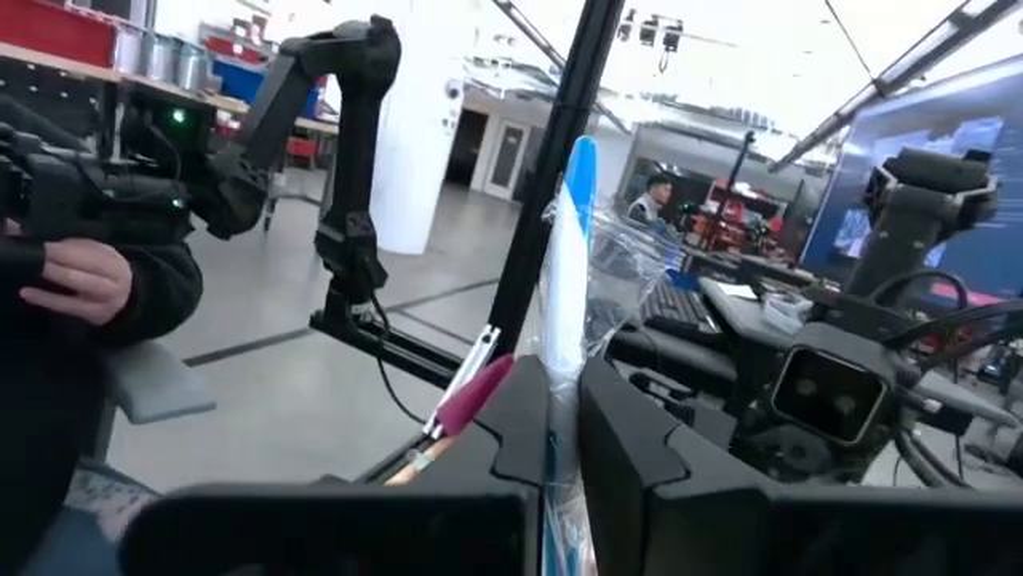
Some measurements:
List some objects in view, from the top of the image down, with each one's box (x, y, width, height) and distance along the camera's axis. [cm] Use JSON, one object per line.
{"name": "blue bin", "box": [213, 59, 107, 59], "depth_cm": 271.9}
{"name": "black keyboard", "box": [641, 282, 81, 65], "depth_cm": 108.8}

